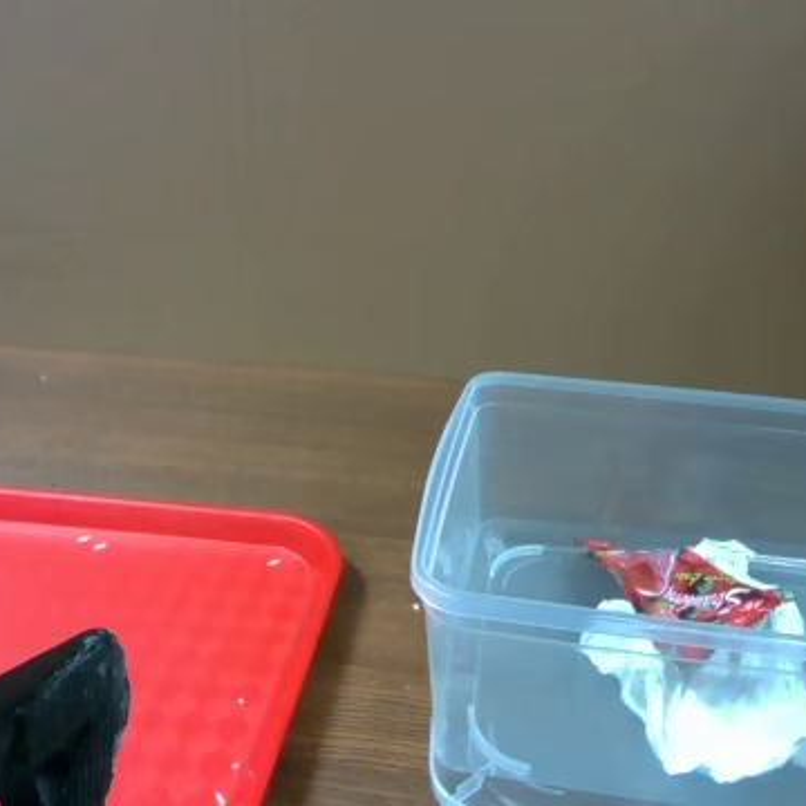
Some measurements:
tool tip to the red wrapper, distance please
26.3cm
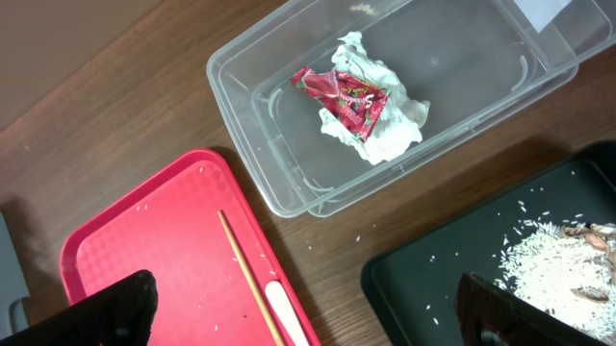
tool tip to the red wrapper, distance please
26.6cm
